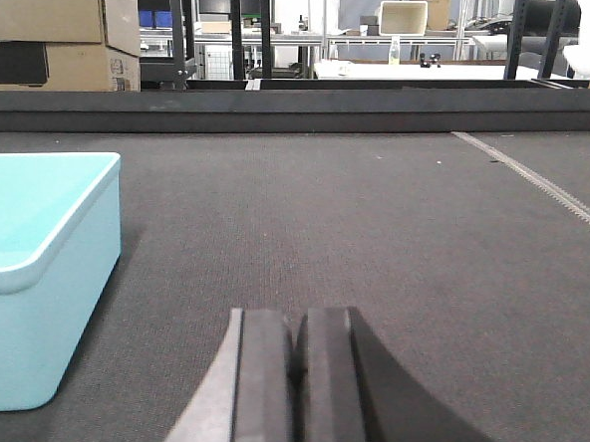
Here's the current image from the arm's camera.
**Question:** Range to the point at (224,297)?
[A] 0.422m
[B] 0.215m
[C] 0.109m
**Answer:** [A] 0.422m

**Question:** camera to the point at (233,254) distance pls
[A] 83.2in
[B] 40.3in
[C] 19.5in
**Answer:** [C] 19.5in

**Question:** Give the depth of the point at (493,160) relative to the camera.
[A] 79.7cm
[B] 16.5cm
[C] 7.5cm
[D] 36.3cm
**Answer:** [A] 79.7cm

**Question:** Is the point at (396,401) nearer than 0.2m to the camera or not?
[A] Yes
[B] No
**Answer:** [A] Yes

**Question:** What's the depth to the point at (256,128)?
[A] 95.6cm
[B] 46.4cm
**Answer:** [A] 95.6cm

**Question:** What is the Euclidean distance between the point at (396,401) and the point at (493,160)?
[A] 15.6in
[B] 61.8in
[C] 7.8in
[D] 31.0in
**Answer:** [D] 31.0in

